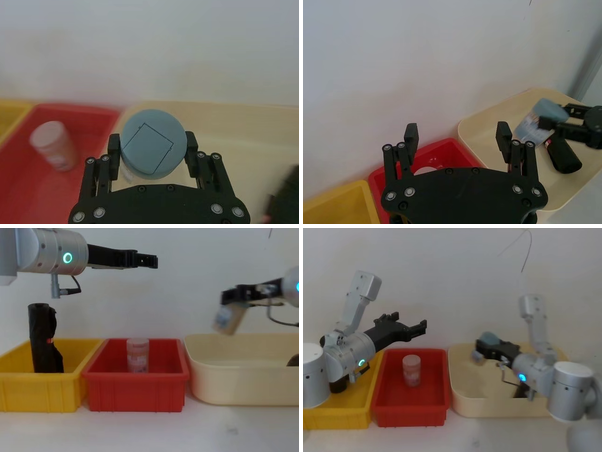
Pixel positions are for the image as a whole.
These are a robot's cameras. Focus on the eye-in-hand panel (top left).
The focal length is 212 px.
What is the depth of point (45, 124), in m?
0.34
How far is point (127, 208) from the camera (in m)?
0.10
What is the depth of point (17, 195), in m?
0.34
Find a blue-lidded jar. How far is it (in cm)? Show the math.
Position in the image: (152, 150)
Endpoints: (128, 167), (176, 119)
Size in the image = √((176 - 128)² + (167 - 119)²) = 68 px
Actual size ≈ 5.0 cm
Depth = focal length × actual size / size in the image = 212 × 5.0 / 68 = 15.6 cm
